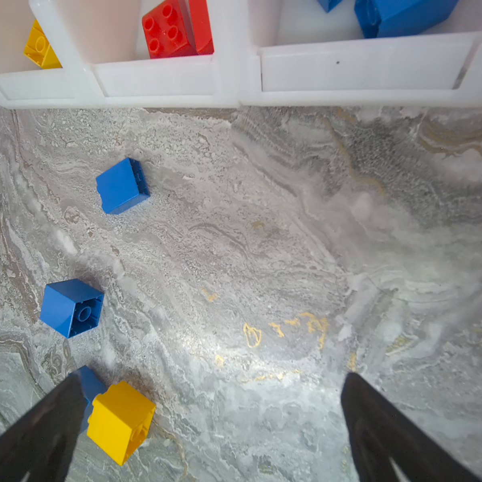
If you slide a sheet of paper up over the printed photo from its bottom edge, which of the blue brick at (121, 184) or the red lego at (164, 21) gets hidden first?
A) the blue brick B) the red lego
A
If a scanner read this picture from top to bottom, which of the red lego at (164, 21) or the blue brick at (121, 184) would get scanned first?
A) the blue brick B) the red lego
B
